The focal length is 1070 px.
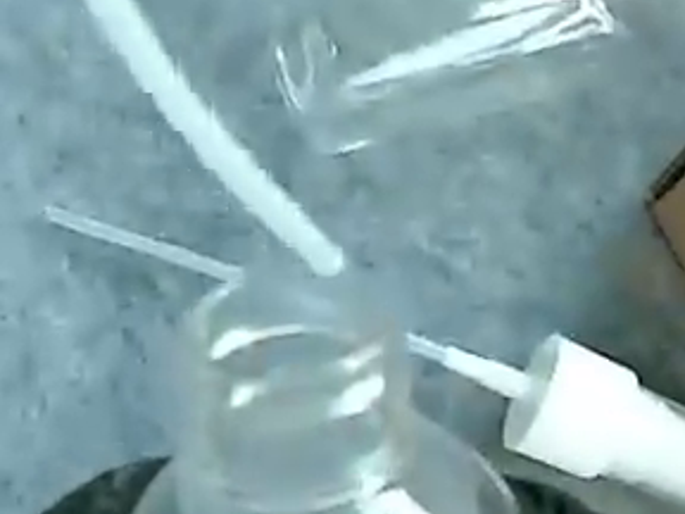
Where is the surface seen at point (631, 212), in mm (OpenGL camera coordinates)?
(62, 9, -228)

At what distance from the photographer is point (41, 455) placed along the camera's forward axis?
190 mm

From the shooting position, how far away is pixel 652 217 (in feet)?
0.746

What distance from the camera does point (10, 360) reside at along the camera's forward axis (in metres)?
0.196

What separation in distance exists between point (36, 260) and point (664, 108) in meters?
0.139

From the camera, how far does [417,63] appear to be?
0.771ft

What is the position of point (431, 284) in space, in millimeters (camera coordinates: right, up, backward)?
(18, -6, -215)

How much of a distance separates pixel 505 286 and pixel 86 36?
0.101 m

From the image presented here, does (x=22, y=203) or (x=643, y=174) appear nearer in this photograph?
(x=22, y=203)

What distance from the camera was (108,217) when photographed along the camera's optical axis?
210mm

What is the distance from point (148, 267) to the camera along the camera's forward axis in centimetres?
20.7

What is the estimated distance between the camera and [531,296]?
0.217 m

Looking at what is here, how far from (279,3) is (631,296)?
3.87 inches

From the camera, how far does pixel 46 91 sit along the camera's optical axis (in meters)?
0.219

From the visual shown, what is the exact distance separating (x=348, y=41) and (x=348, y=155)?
0.028 meters

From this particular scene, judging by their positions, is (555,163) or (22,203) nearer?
(22,203)

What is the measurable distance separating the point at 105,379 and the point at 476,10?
0.117m

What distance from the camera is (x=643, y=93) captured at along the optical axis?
0.240 meters

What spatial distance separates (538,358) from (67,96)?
0.108m

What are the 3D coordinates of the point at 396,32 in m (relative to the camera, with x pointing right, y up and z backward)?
(0.012, 0.050, -0.237)
